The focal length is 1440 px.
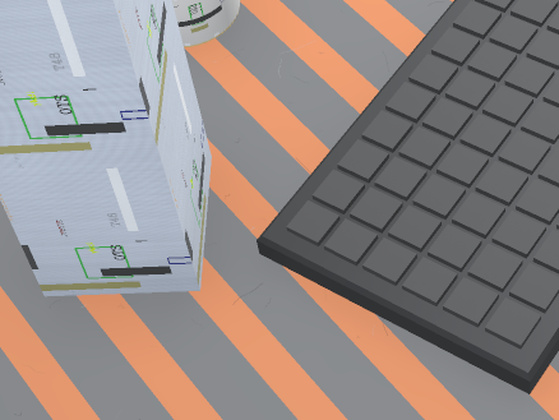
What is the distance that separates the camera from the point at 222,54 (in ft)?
2.25

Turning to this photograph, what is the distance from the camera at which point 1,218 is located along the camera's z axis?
2.113 ft

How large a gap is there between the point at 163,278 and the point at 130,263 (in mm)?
17

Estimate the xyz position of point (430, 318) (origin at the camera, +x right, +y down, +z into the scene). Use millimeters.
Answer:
(60, 43, 570)

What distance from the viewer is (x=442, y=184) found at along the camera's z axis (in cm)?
60.4

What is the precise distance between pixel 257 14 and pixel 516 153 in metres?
0.16

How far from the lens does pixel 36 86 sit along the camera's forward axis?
0.51 meters

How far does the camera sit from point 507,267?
1.890 ft

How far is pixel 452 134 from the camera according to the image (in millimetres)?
620

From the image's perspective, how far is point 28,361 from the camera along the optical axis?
0.60 meters

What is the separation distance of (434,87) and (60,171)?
0.18 m

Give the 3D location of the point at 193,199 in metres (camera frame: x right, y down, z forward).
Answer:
(-0.036, -0.004, 0.599)

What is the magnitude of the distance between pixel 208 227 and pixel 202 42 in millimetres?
106

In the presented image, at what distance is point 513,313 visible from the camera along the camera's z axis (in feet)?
1.85

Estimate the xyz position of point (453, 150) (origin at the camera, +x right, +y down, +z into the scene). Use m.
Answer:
(0.074, -0.026, 0.615)

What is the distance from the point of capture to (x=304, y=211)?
605 mm
